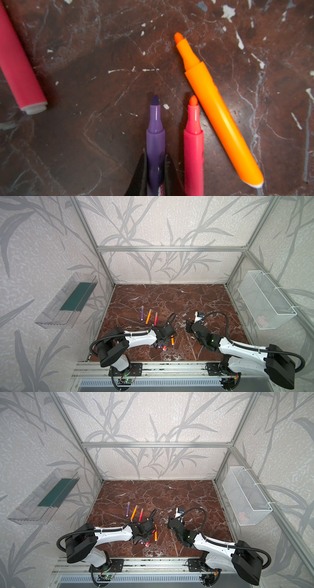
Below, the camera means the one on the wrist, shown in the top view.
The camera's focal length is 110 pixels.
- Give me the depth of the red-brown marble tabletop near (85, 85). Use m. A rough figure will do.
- Maybe 0.10 m.
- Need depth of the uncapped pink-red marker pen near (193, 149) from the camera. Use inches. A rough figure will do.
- Depth: 3 in.
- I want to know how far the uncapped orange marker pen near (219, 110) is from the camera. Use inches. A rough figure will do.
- Close to 3 in.
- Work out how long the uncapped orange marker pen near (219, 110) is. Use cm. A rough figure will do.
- I'd say 12 cm.
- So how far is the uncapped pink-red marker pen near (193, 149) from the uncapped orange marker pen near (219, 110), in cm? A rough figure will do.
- Around 3 cm.
